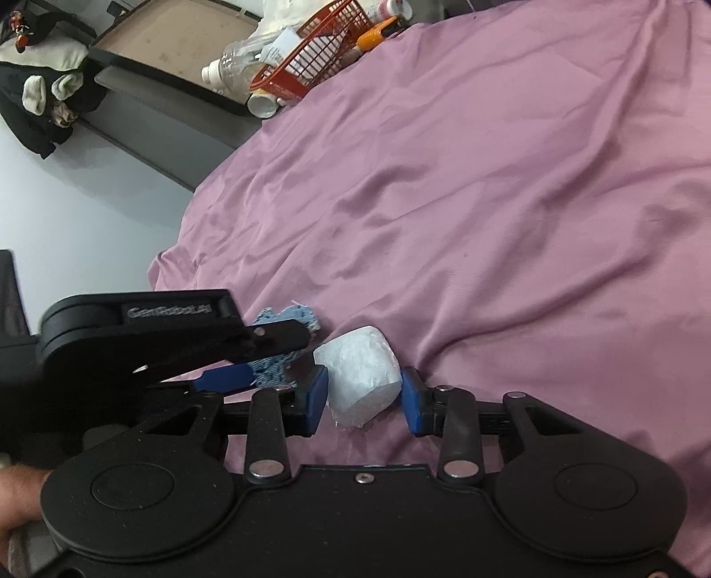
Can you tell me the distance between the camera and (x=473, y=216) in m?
0.149

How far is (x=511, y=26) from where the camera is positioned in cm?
18.2

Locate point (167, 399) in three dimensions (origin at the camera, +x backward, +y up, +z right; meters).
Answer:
(-0.125, -0.048, -0.089)

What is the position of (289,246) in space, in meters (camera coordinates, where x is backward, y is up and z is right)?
(-0.266, 0.038, -0.061)

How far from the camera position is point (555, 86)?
152 mm

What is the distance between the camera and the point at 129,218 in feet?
3.788

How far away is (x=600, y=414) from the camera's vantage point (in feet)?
0.295

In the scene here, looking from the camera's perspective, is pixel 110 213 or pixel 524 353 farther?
pixel 110 213

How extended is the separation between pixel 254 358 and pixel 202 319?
47mm

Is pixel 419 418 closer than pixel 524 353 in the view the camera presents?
Yes

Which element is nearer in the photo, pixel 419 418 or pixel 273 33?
pixel 419 418

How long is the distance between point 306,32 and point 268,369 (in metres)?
0.500

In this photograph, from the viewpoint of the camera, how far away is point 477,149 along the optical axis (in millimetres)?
176

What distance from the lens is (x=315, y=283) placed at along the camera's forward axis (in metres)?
0.226

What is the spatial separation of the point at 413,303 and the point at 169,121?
1.313m

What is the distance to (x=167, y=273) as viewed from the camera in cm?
43.0

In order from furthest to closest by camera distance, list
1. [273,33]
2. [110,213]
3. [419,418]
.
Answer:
[110,213]
[273,33]
[419,418]

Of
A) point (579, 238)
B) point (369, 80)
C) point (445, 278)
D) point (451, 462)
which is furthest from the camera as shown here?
point (369, 80)

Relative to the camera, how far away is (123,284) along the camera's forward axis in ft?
3.683

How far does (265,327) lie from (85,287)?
4.408 ft

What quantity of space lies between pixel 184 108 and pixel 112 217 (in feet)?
3.034

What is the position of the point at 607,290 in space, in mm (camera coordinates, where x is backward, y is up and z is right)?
(-107, 1, 98)

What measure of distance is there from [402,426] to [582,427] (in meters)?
0.083
